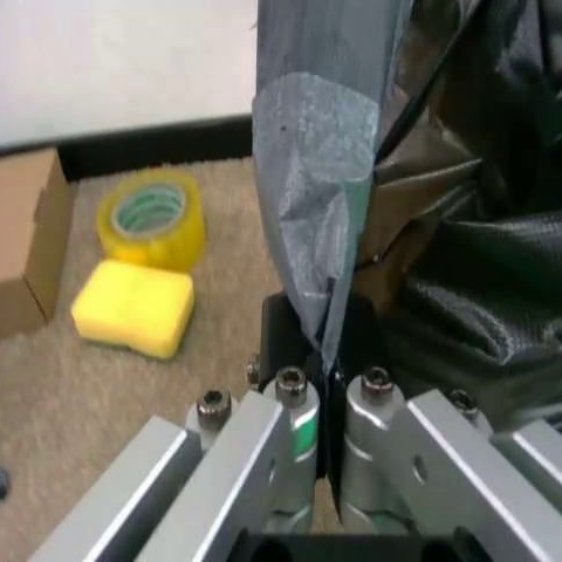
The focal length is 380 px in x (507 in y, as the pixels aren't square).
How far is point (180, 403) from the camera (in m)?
0.332
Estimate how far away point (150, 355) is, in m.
0.361
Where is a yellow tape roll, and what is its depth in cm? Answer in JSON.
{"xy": [139, 239], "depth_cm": 40.8}
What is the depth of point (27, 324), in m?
0.371
